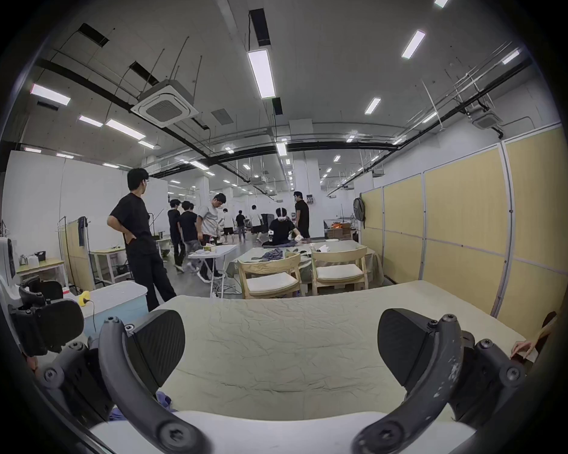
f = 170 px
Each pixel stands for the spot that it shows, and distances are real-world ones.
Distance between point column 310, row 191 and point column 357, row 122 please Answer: 416.7 centimetres
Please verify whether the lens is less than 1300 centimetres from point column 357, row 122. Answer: yes
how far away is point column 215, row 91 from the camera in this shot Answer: 410.8 centimetres
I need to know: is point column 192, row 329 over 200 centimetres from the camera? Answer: no
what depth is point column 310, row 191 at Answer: 679.6 centimetres
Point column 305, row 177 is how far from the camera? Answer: 682.6 centimetres
